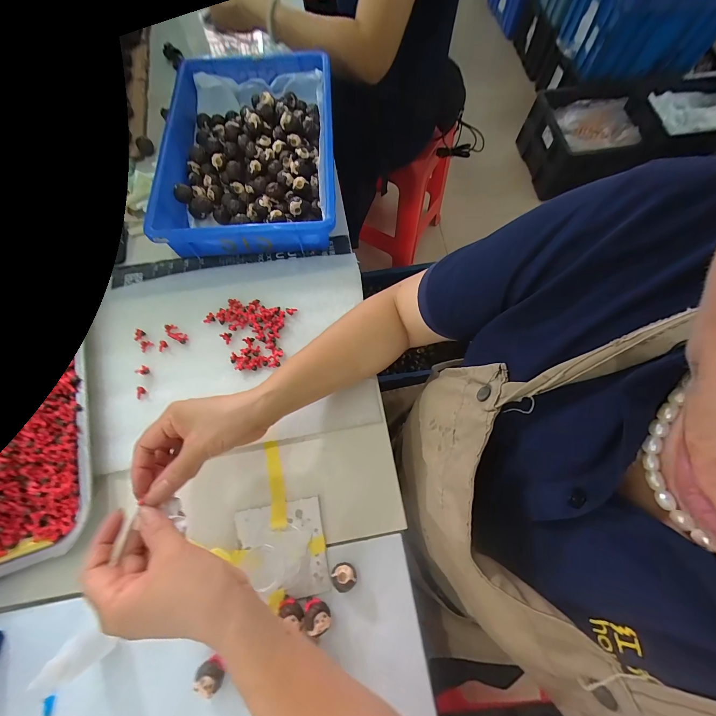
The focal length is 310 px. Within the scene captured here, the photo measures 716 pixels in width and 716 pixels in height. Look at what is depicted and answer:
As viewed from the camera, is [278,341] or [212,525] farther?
[278,341]

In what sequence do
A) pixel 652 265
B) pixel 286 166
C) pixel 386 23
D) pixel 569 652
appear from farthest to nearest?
pixel 386 23 > pixel 286 166 > pixel 569 652 > pixel 652 265

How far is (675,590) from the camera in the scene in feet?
0.487

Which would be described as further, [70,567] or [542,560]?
[70,567]

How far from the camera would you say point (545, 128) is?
148.6cm

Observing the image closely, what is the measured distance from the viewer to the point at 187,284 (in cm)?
43.6

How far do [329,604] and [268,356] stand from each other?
27.7 centimetres

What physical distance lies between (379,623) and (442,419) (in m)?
0.211

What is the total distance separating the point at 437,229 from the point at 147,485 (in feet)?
4.856

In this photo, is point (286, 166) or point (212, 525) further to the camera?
point (286, 166)

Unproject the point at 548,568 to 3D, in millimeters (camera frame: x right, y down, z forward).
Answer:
(124, 136, 201)

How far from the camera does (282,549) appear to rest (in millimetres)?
323

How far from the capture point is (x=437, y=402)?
0.988 feet

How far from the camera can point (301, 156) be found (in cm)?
47.3

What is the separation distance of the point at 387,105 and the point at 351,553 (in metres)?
0.930

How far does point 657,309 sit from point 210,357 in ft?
1.389

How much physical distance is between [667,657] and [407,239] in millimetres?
1277

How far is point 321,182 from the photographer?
0.448 metres

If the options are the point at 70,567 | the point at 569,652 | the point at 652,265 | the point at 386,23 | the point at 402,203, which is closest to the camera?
the point at 652,265

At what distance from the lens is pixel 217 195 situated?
46.9 cm

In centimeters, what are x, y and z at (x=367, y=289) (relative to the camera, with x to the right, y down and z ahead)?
(3.7, -25.3, 114.2)

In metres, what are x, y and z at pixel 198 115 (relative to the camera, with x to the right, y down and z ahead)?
(-0.272, -0.415, 0.531)

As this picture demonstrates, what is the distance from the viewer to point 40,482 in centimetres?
33.5
